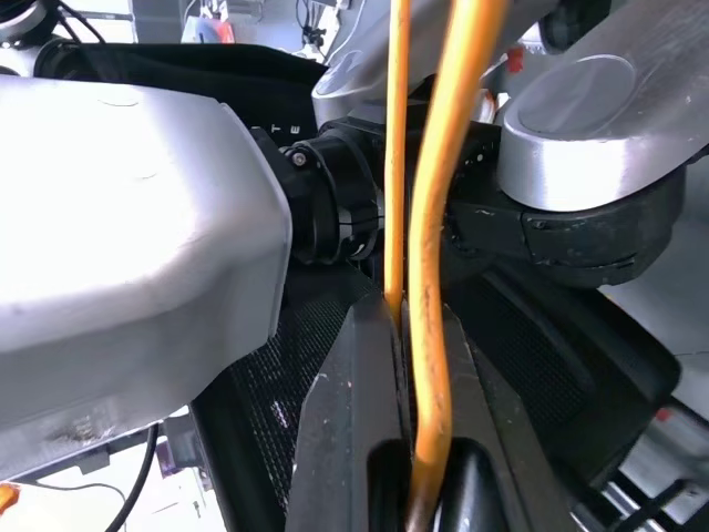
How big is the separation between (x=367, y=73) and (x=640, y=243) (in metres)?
0.254

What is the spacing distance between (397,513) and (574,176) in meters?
0.193

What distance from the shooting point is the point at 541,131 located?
0.217 m

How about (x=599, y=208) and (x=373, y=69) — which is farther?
(x=373, y=69)

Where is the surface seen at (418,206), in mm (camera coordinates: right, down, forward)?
(10, -9, 65)

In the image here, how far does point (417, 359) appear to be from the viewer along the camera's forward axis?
6.8cm

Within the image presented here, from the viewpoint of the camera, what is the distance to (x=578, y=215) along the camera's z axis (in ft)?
0.706

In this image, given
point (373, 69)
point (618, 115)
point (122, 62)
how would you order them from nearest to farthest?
point (618, 115) → point (373, 69) → point (122, 62)

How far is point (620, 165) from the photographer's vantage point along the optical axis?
0.198 metres

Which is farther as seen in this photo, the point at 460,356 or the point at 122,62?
the point at 122,62

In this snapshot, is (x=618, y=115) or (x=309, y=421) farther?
(x=618, y=115)

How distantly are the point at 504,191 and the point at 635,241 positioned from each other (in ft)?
0.221

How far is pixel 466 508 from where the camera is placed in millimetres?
63

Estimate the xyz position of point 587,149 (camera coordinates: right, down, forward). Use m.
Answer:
(0.110, -0.055, 0.200)

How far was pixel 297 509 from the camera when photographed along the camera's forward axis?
2.18 inches

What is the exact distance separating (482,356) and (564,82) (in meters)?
0.214

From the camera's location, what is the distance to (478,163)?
25.6 cm

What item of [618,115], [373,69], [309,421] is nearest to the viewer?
[309,421]

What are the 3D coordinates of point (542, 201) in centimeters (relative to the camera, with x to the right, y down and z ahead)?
(9.8, -3.4, 22.3)

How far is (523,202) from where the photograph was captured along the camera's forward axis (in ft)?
0.754

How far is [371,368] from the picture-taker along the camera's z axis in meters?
0.070

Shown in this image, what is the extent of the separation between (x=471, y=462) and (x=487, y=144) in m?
0.232

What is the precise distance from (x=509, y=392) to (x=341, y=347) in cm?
2.8
